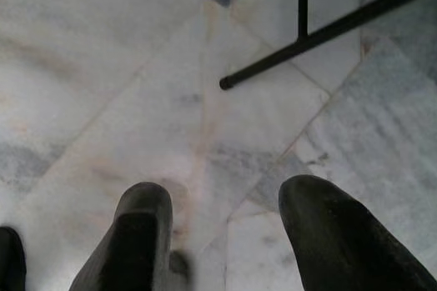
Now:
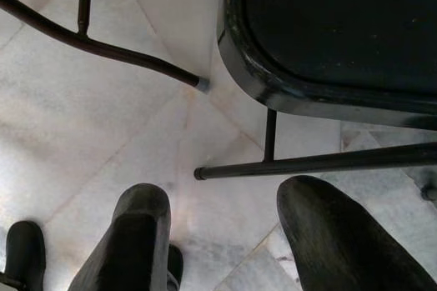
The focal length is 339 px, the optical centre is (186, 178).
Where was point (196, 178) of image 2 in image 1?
[222, 87]
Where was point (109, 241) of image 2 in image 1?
on the gripper
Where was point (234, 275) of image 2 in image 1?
[264, 181]
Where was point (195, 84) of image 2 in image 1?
out of view
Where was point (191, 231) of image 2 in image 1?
[219, 141]
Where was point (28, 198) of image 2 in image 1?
[54, 118]
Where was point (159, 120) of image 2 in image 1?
[181, 35]
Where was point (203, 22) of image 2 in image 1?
out of view
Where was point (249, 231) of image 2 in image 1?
[277, 138]
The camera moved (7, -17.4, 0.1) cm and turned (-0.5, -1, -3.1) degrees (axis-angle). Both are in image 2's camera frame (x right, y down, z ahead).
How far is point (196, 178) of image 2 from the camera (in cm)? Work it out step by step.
In image 1: (222, 87)
Lens distortion: small
Without the rotation = (222, 87) rotated by (0.5, 1, 3.1) degrees = (233, 86)
Parallax in y = 86 − 178 = -92 px
Pixels from centre = 86 − 178 = -92 px
Depth = (focal length × move down − pixels from centre × move ahead) ÷ parallax = (339 × (-17.4) − (-92) × 0.1) ÷ (-92) = (-5898.6 − (-9.2)) ÷ (-92) = -5889.4 ÷ (-92) = 64.0 cm
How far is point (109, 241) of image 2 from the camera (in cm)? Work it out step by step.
In image 1: it moves with the camera, so can't triangulate
Estimated depth ≈ 7.1 cm
